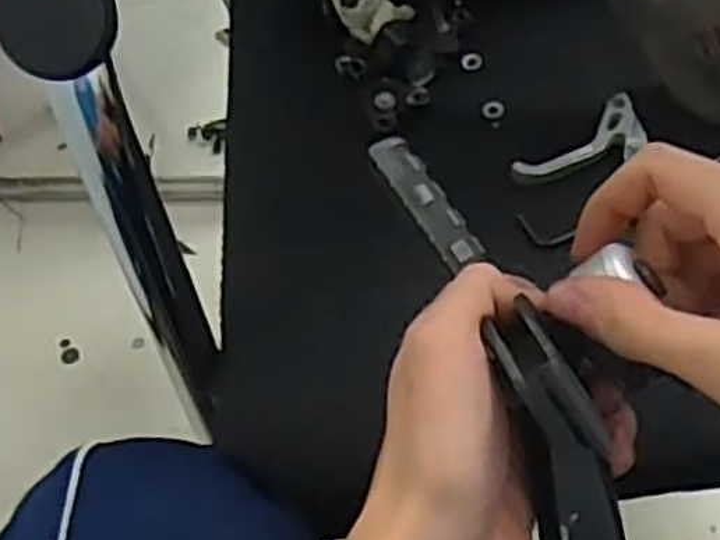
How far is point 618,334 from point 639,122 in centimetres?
25.5

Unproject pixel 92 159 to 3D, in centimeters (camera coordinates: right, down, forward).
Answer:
(-11.1, -4.6, 40.0)

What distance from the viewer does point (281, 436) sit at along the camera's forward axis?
0.51 m

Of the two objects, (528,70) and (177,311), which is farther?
(528,70)

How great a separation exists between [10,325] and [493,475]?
0.89 meters

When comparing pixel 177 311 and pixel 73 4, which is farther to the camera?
pixel 177 311

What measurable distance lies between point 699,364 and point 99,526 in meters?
0.20

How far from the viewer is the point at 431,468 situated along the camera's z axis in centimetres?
27.8

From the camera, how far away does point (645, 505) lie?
0.82 meters

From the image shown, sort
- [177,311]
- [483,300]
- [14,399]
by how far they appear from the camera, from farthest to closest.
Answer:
[14,399] > [177,311] > [483,300]

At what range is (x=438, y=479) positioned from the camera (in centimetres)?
27.7

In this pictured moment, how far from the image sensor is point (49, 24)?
0.35 metres

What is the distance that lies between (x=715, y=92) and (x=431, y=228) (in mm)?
235

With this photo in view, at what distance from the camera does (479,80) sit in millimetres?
550

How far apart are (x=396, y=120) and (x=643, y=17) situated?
0.477ft

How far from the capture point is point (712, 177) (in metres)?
0.28

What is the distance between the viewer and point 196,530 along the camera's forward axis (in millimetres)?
322

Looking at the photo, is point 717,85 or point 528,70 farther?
point 528,70

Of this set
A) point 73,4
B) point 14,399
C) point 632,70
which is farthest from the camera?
point 14,399

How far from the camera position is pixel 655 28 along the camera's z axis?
481 millimetres

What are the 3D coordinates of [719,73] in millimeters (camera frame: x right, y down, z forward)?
(192, -105, 483)

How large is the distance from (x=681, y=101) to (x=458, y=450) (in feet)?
0.98

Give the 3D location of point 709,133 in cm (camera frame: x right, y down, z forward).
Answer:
(19.0, -7.4, 49.3)
